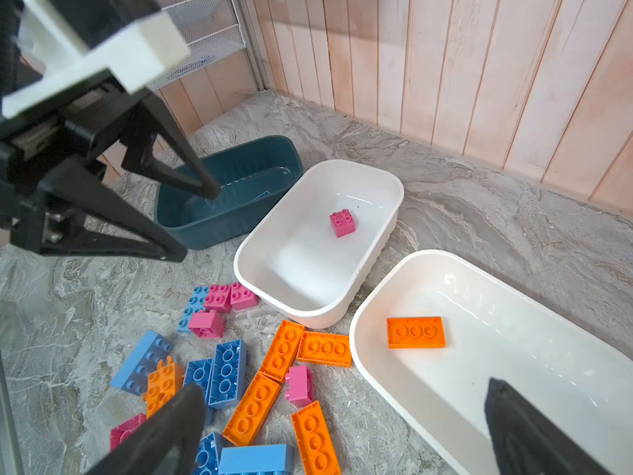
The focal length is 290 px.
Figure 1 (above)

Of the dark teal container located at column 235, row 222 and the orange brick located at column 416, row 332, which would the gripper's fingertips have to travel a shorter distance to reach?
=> orange brick
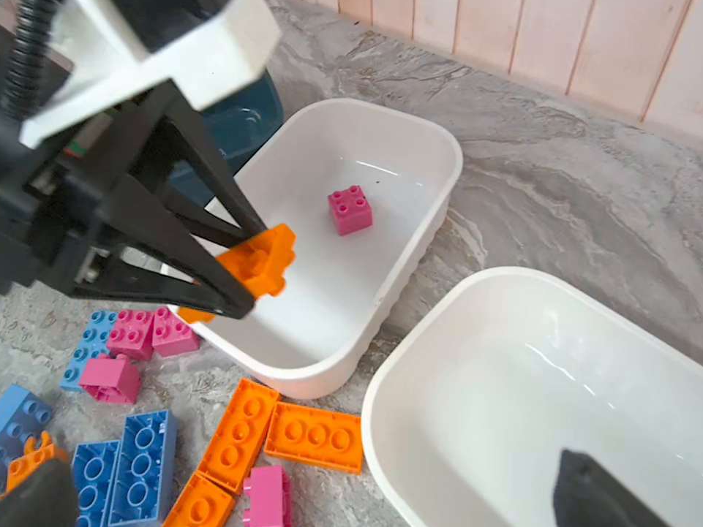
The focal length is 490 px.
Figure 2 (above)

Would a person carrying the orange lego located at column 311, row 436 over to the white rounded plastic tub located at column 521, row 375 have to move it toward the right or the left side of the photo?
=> right
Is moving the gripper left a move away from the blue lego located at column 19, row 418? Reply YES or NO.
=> NO.
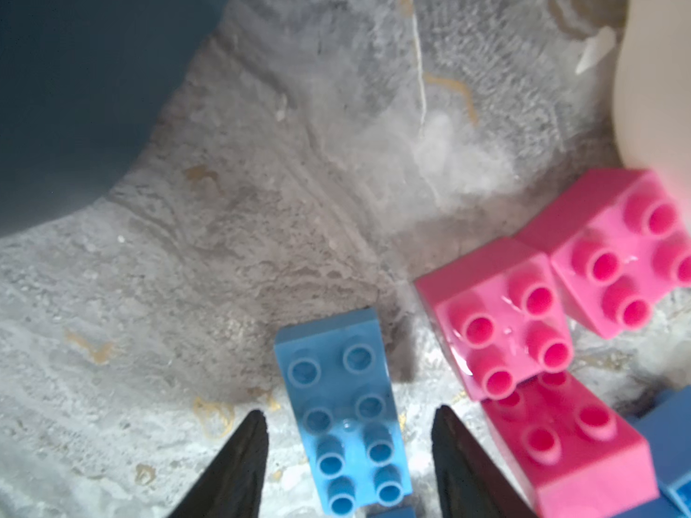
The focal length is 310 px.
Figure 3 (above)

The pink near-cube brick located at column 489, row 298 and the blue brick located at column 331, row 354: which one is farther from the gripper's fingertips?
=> pink near-cube brick
